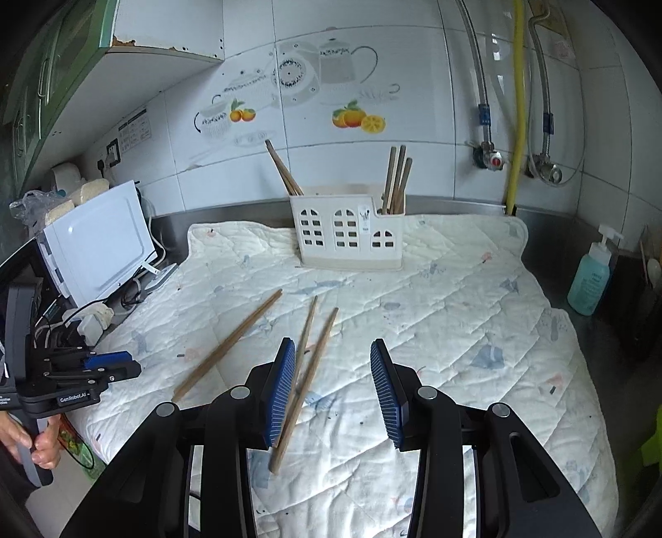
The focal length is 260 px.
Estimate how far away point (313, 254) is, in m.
0.468
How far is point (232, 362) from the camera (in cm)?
29.4
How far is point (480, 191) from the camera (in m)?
0.418
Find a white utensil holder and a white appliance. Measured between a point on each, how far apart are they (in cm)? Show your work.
White utensil holder: at (341, 230), depth ≈ 42.1 cm
White appliance: at (113, 234), depth ≈ 45.6 cm
Offset across the image ≈ 55.8 cm
Depth offset = 45.6 - 42.1 = 3.5 cm
Distance = √(offset across the image² + depth offset²) = √(55.8² + 3.5²) = 55.9 cm
